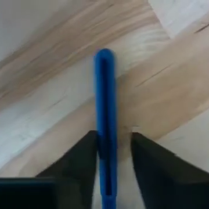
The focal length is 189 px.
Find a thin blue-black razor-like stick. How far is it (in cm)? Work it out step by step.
Location: (105, 99)
Edge pixels: (96, 129), (116, 128)
Span in the image = sqrt((116 - 96)^2 + (129 - 128)^2) = 20 px
True span: about 1.1 cm
Distance from the camera = focal length * true span / span in the image = 189 * 1.1 / 20 = 10.4 cm
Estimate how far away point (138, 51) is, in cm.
10.3
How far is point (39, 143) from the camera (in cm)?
12.1
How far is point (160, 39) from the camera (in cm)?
10.1
